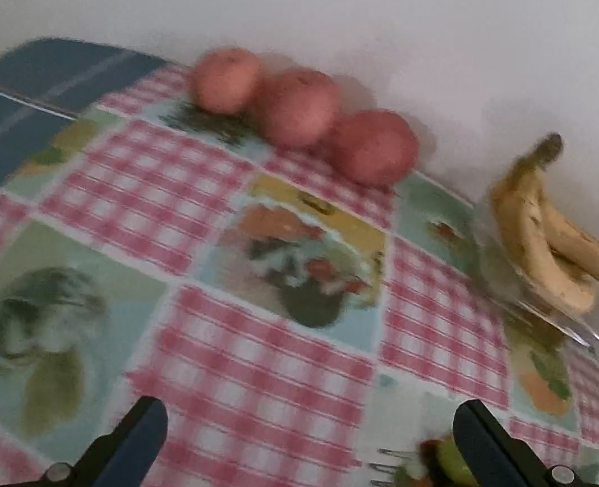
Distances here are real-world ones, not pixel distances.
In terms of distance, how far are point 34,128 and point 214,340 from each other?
256mm

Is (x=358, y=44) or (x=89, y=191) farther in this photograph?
(x=358, y=44)

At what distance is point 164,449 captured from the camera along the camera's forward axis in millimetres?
130

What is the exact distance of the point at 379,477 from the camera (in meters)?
0.153

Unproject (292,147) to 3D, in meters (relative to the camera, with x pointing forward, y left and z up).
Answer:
(0.302, 0.006, 0.087)

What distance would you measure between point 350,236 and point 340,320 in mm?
74

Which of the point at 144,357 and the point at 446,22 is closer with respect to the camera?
the point at 144,357

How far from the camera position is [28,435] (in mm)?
107

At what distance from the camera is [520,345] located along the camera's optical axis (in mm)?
255

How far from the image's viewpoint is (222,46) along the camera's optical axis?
348 millimetres

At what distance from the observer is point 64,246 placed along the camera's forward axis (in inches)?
6.89

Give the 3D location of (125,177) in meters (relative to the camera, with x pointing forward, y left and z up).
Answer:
(0.222, 0.123, 0.051)

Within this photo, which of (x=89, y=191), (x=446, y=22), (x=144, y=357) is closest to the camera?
(x=144, y=357)

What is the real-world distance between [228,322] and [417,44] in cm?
31.9

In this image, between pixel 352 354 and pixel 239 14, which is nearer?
pixel 352 354

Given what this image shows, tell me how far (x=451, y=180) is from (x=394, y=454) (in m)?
0.320

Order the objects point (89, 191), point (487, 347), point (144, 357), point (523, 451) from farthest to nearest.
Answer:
point (487, 347) > point (89, 191) > point (144, 357) > point (523, 451)

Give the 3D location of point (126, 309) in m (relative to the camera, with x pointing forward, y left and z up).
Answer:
(0.167, 0.094, -0.033)

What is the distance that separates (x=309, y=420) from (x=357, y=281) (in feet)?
0.330

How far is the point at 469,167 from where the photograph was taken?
1.194 ft

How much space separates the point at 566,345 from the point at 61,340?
46.1 cm

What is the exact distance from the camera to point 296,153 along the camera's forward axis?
1.020ft

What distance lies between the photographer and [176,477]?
0.124 meters
